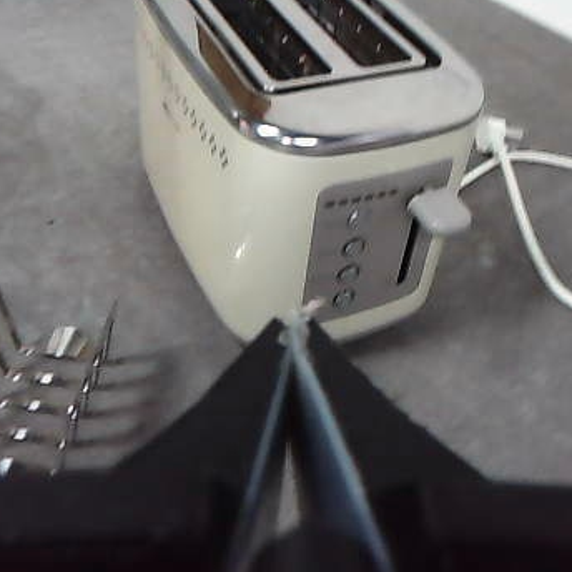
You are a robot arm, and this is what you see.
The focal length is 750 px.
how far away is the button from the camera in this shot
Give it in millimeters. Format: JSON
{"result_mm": 395}
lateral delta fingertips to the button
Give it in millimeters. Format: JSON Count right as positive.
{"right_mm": 72}
